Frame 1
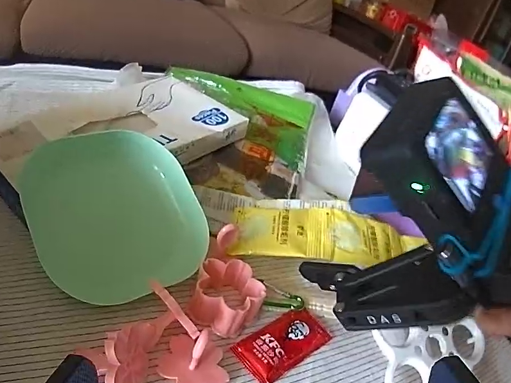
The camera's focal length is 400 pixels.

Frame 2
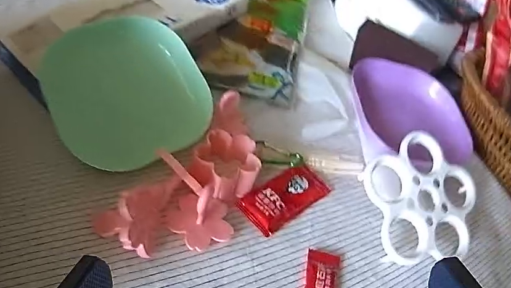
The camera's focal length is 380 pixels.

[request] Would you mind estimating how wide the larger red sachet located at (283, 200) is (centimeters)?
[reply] 3.5 centimetres.
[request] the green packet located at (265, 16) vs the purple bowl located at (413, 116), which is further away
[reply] The green packet.
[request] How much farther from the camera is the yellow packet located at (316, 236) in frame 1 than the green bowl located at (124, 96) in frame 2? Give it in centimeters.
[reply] 4.4 centimetres.
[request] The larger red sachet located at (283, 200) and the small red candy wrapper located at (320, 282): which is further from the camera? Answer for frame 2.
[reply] The larger red sachet.
